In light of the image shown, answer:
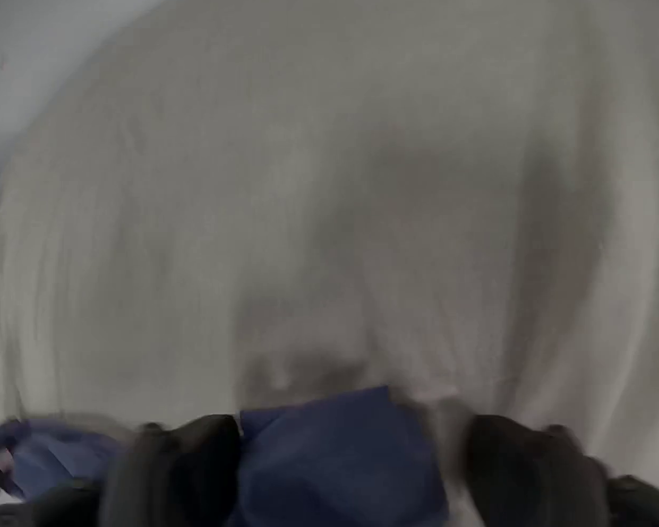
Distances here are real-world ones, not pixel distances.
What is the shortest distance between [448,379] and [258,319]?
0.245 feet

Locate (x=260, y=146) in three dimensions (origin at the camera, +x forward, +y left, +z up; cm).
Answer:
(14.3, 3.5, 5.9)

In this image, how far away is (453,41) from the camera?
0.129m

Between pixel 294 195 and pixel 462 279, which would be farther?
pixel 294 195

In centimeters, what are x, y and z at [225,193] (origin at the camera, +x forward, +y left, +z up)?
(14.1, 5.1, 3.4)

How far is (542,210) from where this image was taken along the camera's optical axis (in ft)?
0.304

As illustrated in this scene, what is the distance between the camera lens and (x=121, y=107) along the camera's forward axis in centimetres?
22.9

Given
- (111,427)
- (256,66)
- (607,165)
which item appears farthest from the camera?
(256,66)

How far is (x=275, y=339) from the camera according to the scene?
112 mm

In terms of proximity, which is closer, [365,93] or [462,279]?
[462,279]

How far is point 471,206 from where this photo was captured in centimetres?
10.3

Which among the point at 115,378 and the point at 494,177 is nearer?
the point at 494,177

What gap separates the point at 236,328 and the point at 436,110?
0.421 feet

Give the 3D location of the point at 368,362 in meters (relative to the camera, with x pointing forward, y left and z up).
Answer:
(0.100, -0.013, -0.034)

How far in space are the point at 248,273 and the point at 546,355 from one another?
0.119m

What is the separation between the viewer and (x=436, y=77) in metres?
0.125

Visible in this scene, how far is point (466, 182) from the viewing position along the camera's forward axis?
0.105 m

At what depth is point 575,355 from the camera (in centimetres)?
7.8

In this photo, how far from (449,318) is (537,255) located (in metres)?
0.040

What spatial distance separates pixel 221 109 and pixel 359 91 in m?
0.087

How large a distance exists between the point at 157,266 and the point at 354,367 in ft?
0.372

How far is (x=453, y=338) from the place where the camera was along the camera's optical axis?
0.093 m

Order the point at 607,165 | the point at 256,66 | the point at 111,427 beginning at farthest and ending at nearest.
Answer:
the point at 256,66
the point at 111,427
the point at 607,165
